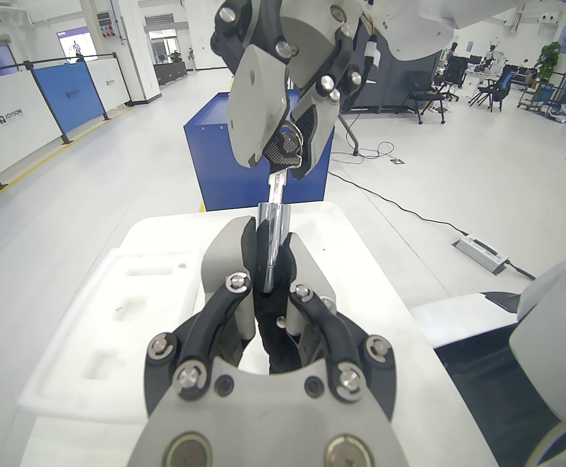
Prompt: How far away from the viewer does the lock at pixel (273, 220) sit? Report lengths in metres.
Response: 0.114 metres

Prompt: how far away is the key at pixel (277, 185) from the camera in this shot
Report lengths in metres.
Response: 0.119 metres

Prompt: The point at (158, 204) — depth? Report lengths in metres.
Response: 1.762 metres

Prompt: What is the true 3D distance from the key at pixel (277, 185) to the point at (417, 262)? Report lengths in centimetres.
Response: 145.8 centimetres

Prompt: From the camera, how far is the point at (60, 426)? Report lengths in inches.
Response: 9.6 inches

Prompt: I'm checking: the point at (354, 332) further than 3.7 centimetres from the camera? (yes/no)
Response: Yes

